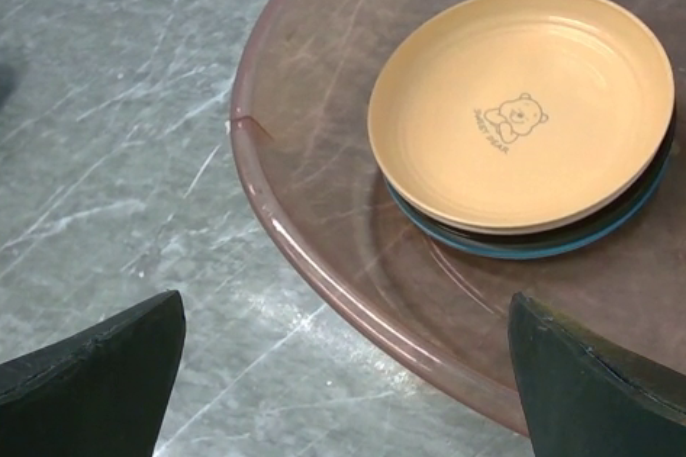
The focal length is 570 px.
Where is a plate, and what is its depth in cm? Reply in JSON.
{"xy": [518, 112], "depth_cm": 40.2}
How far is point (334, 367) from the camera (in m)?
0.401
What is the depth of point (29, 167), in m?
0.596
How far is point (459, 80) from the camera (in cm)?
42.5
